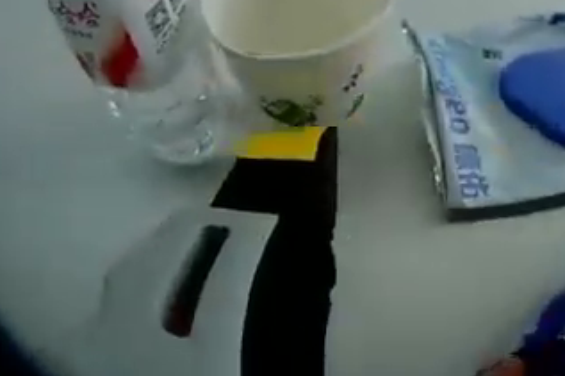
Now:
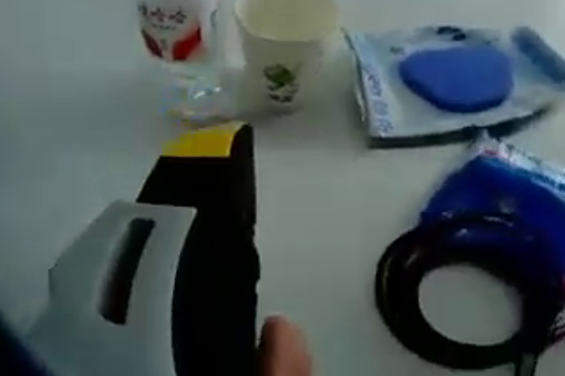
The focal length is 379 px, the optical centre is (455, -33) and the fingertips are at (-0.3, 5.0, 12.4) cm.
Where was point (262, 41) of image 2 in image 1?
[249, 60]
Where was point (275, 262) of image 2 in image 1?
out of view
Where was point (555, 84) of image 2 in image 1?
out of view
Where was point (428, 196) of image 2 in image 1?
[539, 308]
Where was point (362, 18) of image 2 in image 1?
[439, 9]
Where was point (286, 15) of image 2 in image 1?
[299, 9]
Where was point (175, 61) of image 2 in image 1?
[115, 88]
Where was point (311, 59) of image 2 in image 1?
[339, 85]
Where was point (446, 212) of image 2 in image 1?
[563, 334]
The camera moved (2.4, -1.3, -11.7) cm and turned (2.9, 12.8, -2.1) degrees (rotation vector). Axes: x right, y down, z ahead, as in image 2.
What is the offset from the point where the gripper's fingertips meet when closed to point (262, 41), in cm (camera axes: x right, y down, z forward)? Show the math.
Match in image 1: (249, 60)
Lens distortion: large, but it mostly cancels out here
Without the rotation = (249, 60) rotated by (-2.9, -12.8, 2.1) degrees = (113, 88)
Disparity in x = 113 - 262 = -149 px
Pixels from centre = 113 - 455 = -342 px
Depth = (focal length · move right - pixels from centre · move ahead) / disparity = (379 · 2.4 - (-342) · (-11.7)) / (-149) = (909.6 - 4001.4) / (-149) = -3091.8 / (-149) = 20.8 cm
Right of the camera ≈ -11.9 cm
Down from the camera ≈ 4.6 cm
Offset = (right, down, depth) - fingertips = (-11.9, 4.6, 20.8) - (-0.3, 5.0, 12.4) = (-11.6, -0.4, 8.4) cm
If I closed now, would that point be between the fingertips? no
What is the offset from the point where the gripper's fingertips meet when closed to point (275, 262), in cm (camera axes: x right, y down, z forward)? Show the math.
Match in image 1: out of view, so can't triangulate
Depth by eye ≈ 14.9 cm
Right of the camera ≈ -10.4 cm
Down from the camera ≈ 17.0 cm
Offset = (right, down, depth) - fingertips = (-10.4, 17.0, 14.9) - (-0.3, 5.0, 12.4) = (-10.1, 12.0, 2.5) cm
If I closed now, would that point be between the fingertips? no
